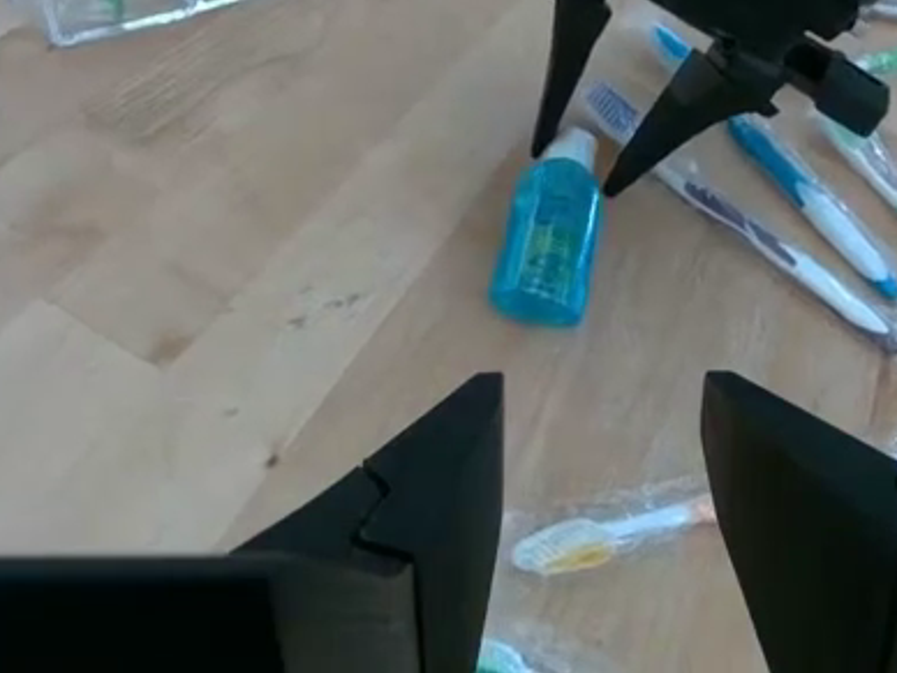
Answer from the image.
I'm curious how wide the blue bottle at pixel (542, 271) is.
Close to 0.035 m.
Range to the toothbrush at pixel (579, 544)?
The camera is 0.235 m from the toothbrush at pixel (579, 544).
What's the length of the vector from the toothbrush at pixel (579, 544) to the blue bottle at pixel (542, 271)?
Close to 0.094 m.
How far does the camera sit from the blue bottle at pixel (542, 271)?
Approximately 0.271 m.
